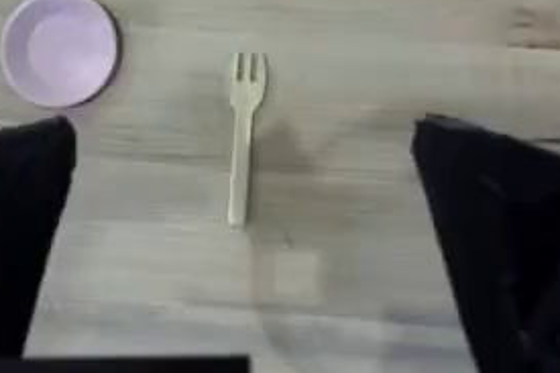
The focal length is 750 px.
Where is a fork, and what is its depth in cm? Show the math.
Location: (243, 135)
Edges: (248, 54), (248, 215)
Size in pixels = 215 - 54 = 161 px
Real size ≈ 10.6 cm
Distance from the camera = focal length * real size / size in pixels = 750 * 10.6 / 161 = 49.4 cm
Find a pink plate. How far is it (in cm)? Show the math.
Location: (64, 49)
Edges: (17, 6), (102, 91)
Size in pixels = sqrt((102 - 17)^2 + (91 - 6)^2) = 120 px
Real size ≈ 8.3 cm
Distance from the camera = focal length * real size / size in pixels = 750 * 8.3 / 120 = 51.9 cm
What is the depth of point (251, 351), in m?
0.48
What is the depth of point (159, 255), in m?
0.49
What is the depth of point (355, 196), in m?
0.48
